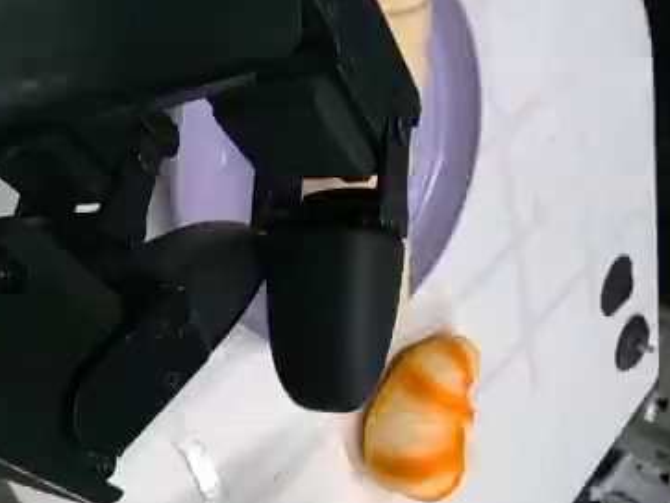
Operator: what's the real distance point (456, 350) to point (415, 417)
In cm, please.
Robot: 5.4
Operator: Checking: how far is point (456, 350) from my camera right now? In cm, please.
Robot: 44.8
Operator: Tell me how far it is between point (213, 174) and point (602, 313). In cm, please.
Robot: 45.1
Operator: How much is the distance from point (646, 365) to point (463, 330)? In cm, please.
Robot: 36.3
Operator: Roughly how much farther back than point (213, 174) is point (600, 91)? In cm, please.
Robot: 23.7
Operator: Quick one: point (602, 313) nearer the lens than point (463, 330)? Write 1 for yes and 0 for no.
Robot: 0
